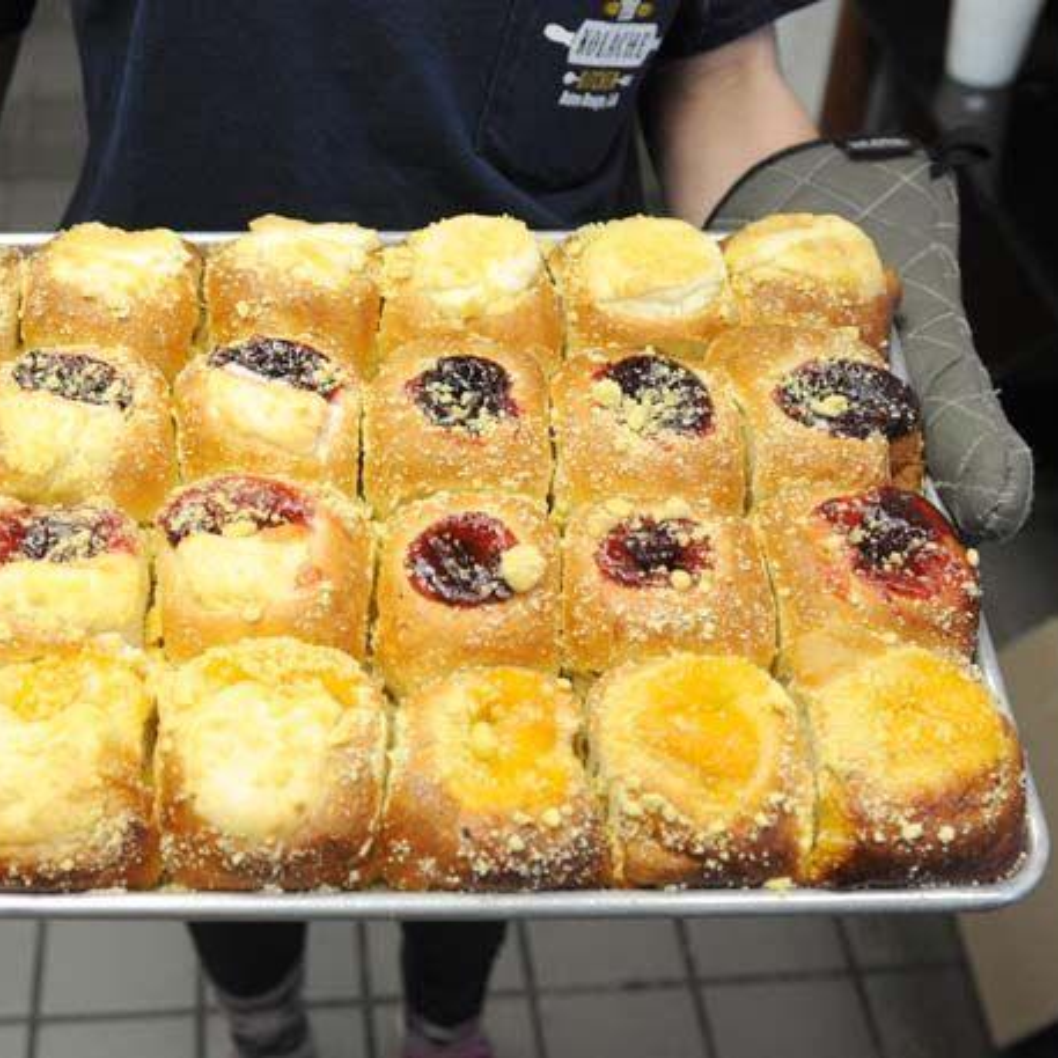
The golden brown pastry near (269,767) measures 10.6 cm across.
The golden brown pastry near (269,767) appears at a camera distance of 106.0 cm.
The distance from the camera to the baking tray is 105.7 cm.
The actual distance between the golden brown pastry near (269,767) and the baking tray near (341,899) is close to 6.9 cm.
